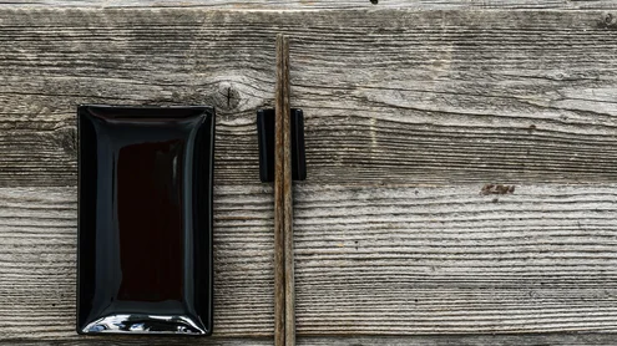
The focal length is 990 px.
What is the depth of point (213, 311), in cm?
66.7
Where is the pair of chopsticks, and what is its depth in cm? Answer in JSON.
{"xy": [284, 219], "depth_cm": 65.5}
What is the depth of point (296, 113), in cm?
65.7
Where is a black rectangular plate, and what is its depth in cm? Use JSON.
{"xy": [146, 220], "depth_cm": 65.5}
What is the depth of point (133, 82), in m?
0.67
